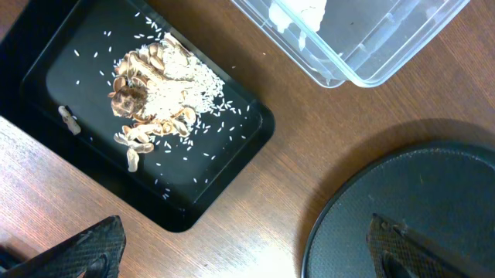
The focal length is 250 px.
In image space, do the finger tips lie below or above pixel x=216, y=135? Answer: below
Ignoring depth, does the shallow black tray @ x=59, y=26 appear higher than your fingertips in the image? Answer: yes
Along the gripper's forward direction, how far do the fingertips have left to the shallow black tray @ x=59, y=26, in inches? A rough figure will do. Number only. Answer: 9
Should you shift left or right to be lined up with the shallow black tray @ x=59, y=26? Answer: left
